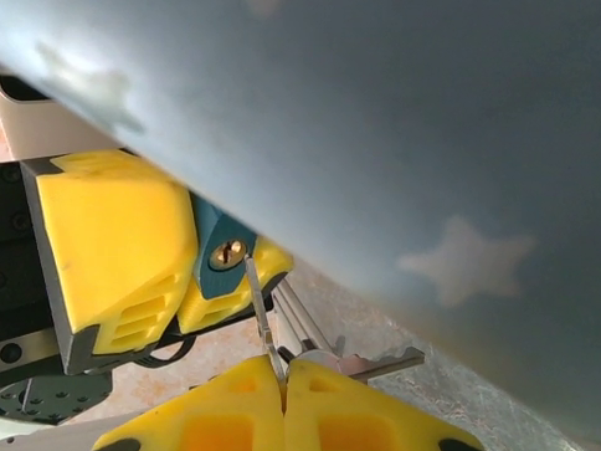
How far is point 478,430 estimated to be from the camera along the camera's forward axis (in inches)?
9.85

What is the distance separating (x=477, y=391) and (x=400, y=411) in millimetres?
196

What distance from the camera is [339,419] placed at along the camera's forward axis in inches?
2.87

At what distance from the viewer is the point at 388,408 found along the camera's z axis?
0.074 meters

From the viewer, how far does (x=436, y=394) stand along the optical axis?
0.952 ft

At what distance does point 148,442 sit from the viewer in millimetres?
64

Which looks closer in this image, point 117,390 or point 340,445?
point 340,445

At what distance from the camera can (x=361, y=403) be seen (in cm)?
7.5

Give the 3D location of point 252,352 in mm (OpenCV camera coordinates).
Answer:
(-81, 211, 821)

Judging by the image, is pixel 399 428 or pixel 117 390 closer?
pixel 399 428

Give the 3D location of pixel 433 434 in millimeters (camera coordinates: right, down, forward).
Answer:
(18, 28, 67)

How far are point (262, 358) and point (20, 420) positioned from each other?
29.4 cm

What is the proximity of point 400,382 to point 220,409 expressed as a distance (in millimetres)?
290

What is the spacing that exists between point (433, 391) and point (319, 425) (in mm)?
244

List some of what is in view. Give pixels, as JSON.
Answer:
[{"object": "keyhole", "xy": [234, 246]}, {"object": "key", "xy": [262, 318]}, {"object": "teal padlock", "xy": [211, 234]}]

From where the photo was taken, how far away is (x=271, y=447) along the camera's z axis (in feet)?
0.209

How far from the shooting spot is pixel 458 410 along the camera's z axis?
267 mm
